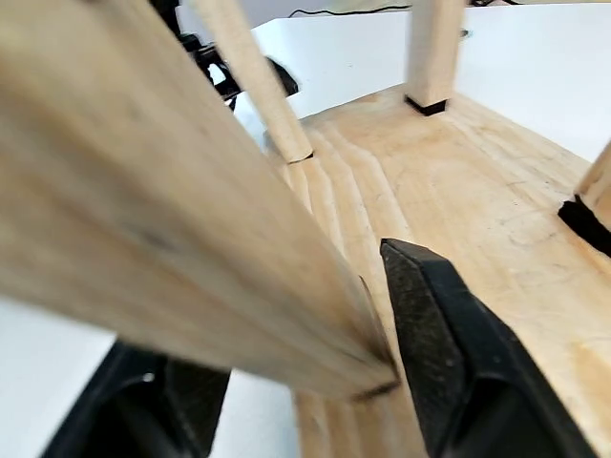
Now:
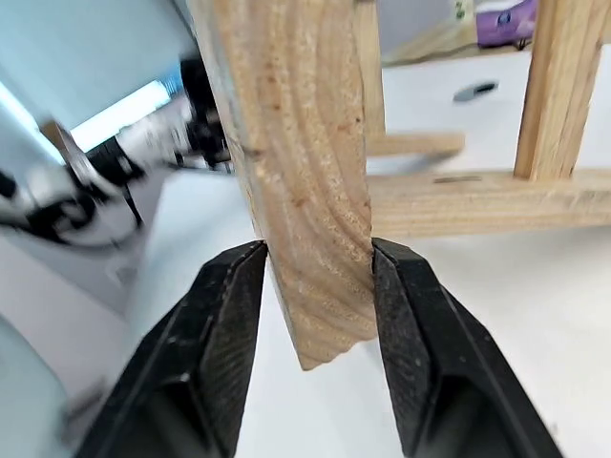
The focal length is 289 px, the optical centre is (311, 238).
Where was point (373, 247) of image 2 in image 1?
on the gripper
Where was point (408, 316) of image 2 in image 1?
on the gripper
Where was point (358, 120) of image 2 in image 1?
moved
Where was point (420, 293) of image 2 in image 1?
on the gripper
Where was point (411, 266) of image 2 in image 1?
on the gripper
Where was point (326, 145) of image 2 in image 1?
moved
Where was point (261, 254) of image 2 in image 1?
on the gripper
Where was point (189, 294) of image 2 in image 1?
on the gripper
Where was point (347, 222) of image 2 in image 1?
moved
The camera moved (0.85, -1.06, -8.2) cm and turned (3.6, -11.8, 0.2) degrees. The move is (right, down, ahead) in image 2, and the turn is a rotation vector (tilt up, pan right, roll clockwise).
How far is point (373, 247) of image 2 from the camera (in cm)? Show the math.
In image 1: it moves with the camera, so can't triangulate
Depth by eye: about 9.3 cm
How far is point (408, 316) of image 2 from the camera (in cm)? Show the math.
In image 1: it moves with the camera, so can't triangulate
Depth by eye: about 6.2 cm
